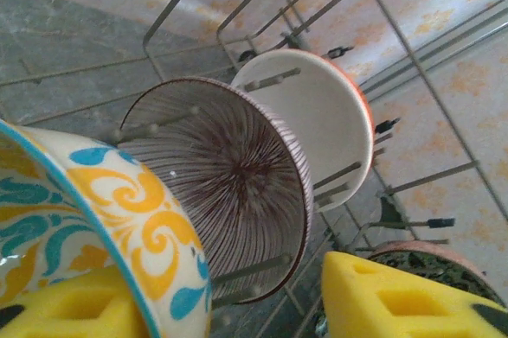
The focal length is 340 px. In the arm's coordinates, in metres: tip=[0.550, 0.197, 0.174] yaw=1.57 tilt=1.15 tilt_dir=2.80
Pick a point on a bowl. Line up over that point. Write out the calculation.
Bowl: at (231, 161)
Spot straight below the gripper: (86, 316)
Offset right in the image ~ 0.036 m
Offset up in the image ~ 0.074 m
Image right, in the arm's axes = (cos(yaw), sin(yaw)) = (cos(1.57), sin(1.57)) = (0.001, 1.000)
Image up, in the arm's axes = (-sin(yaw), cos(yaw)) = (-1.000, 0.001)
Move = offset right * image right + offset up * image up = 0.036 * (0.001, 1.000) + 0.074 * (-1.000, 0.001) = (-0.074, 0.036) m
Goal = tip + move = (0.550, 0.197) + (-0.074, 0.036) = (0.476, 0.233) m
Distance to move = sqrt((-0.074)**2 + 0.036**2) = 0.082 m
Already lined up (within 0.02 m)? 0.082 >= 0.02, so no
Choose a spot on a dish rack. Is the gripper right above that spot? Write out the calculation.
Dish rack: at (396, 213)
Spot straight below the gripper: (86, 316)
Offset right in the image ~ 0.252 m
Offset up in the image ~ 0.101 m
Image right, in the arm's axes = (cos(yaw), sin(yaw)) = (cos(1.57), sin(1.57)) = (0.001, 1.000)
Image up, in the arm's axes = (-sin(yaw), cos(yaw)) = (-1.000, 0.001)
Move = offset right * image right + offset up * image up = 0.252 * (0.001, 1.000) + 0.101 * (-1.000, 0.001) = (-0.101, 0.252) m
Goal = tip + move = (0.550, 0.197) + (-0.101, 0.252) = (0.449, 0.449) m
Distance to move = sqrt((-0.101)**2 + 0.252**2) = 0.271 m
Lined up (within 0.02 m)? 0.271 >= 0.02, so no
